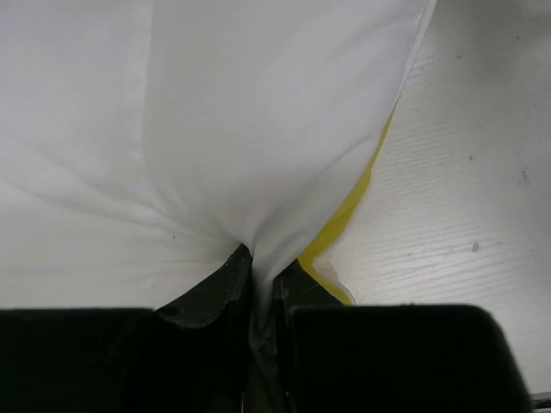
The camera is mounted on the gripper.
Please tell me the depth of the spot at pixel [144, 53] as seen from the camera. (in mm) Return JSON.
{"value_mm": 224}
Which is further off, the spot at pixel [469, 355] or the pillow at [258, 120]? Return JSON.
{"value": "pillow at [258, 120]"}
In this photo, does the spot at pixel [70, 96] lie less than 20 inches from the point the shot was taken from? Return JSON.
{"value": true}
